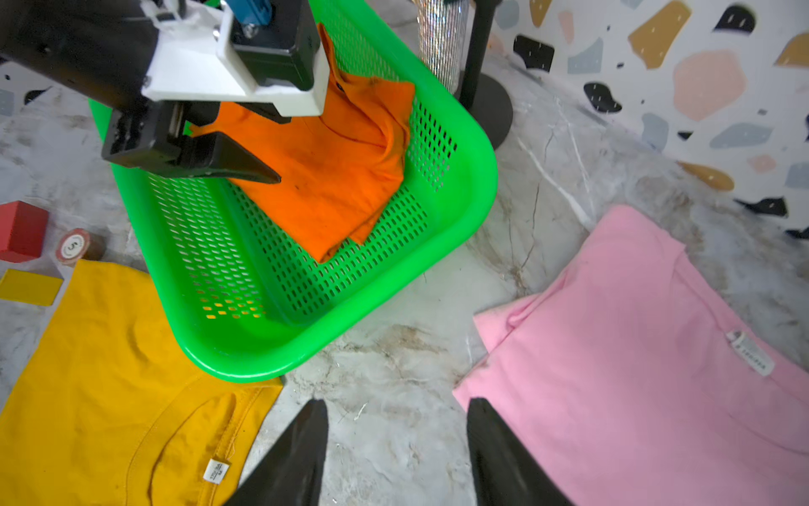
- How much space is there between your fingertips and the basket near (245, 363)?
- 13.8 cm.
